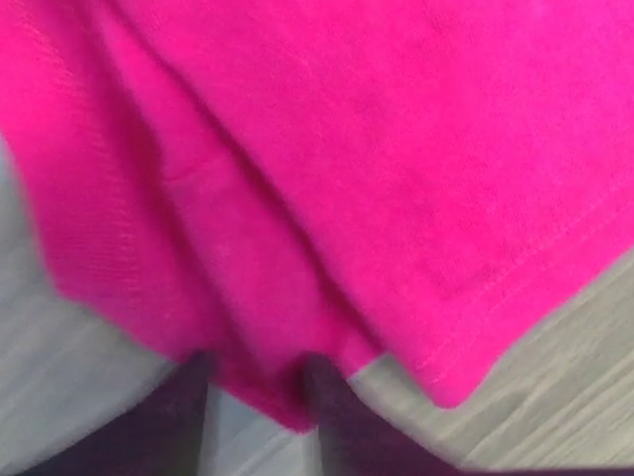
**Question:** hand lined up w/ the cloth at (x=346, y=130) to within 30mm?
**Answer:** No

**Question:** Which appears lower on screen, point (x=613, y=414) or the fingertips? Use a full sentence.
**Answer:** In the picture, point (x=613, y=414) appears lower than the fingertips.

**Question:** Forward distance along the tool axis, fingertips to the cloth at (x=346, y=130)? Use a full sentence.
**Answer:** Along the gripper's pointing direction, the cloth at (x=346, y=130) lies ahead of the fingertips by 0.028m.

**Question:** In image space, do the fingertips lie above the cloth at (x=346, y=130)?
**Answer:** No.

